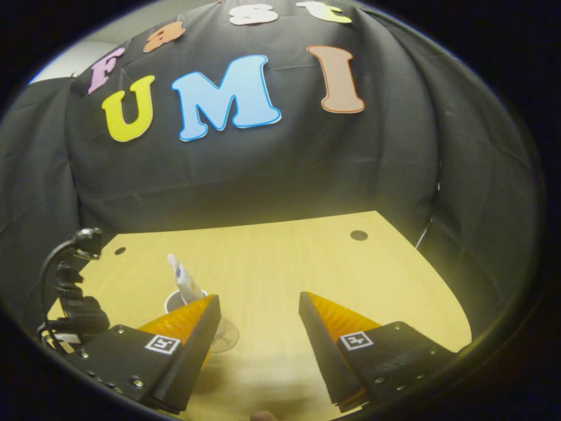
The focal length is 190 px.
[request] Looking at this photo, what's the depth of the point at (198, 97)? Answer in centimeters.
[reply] 48.7cm.
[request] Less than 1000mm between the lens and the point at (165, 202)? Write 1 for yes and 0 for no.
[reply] 1
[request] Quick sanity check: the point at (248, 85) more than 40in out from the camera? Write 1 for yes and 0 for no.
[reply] 0
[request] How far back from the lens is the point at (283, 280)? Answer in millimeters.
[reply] 418mm.
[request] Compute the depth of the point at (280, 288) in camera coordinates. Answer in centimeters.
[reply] 39.5cm.
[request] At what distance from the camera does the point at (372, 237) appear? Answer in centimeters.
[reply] 53.4cm.
